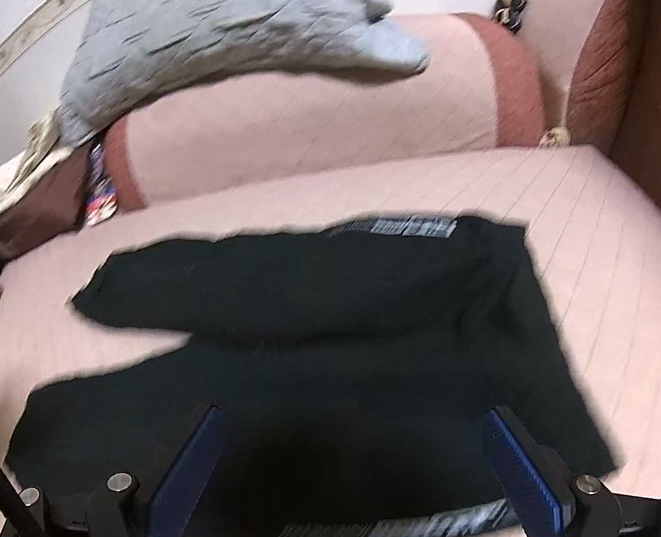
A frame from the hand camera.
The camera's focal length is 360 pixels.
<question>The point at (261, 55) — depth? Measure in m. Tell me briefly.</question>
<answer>0.477 m from the camera.</answer>
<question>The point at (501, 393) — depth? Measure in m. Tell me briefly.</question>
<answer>0.206 m from the camera.</answer>
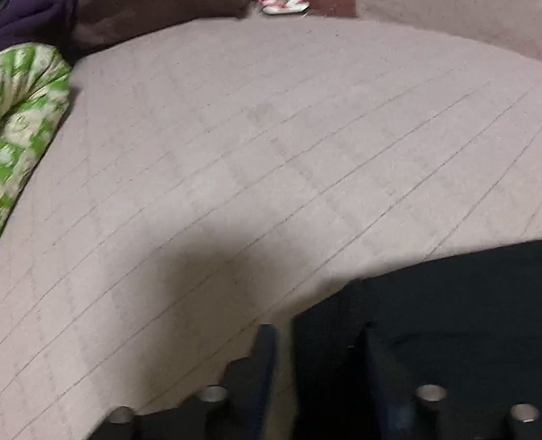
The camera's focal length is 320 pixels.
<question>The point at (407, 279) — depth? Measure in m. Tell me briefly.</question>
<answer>0.137 m from the camera.</answer>
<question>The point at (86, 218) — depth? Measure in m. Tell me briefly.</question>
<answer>0.197 m from the camera.</answer>
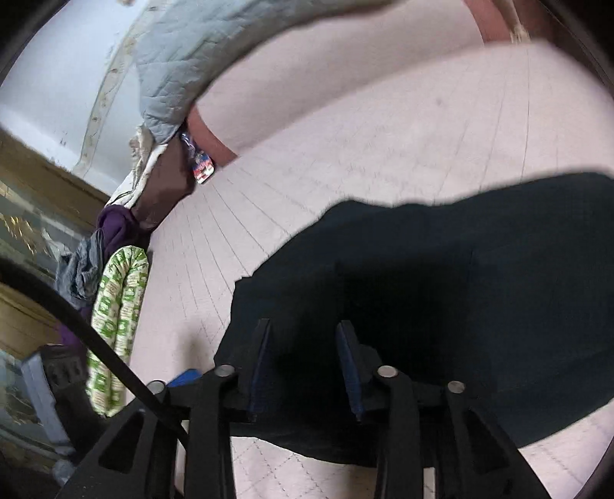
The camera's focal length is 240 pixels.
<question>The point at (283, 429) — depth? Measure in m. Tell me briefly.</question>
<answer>0.120 m from the camera.</answer>
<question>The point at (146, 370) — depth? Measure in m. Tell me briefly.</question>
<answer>0.367 m from the camera.</answer>
